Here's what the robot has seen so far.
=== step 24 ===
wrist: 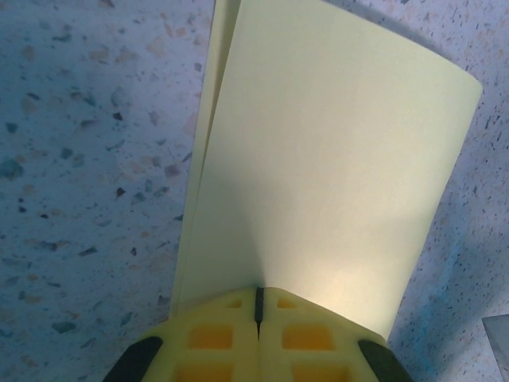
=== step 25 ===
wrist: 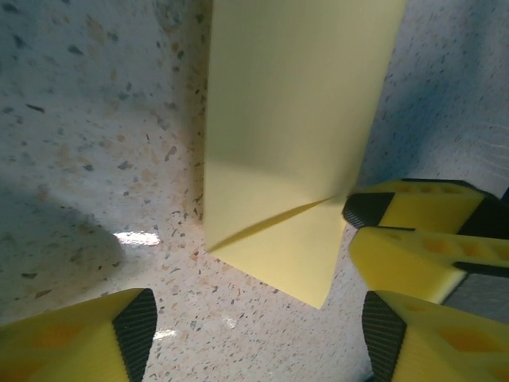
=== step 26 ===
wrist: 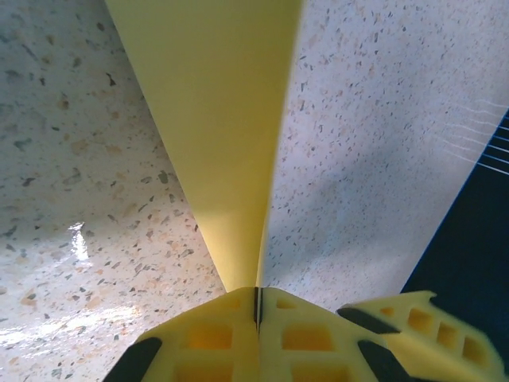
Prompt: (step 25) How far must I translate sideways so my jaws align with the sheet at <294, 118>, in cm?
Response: Right by 1.3 centimetres.

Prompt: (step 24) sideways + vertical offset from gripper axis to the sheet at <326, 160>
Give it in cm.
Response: Right by 2.0 centimetres, then up by 3.9 centimetres.

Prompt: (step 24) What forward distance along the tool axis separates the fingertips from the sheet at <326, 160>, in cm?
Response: 2.0 centimetres.

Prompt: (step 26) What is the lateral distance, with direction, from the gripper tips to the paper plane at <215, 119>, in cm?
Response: Left by 1.5 centimetres.

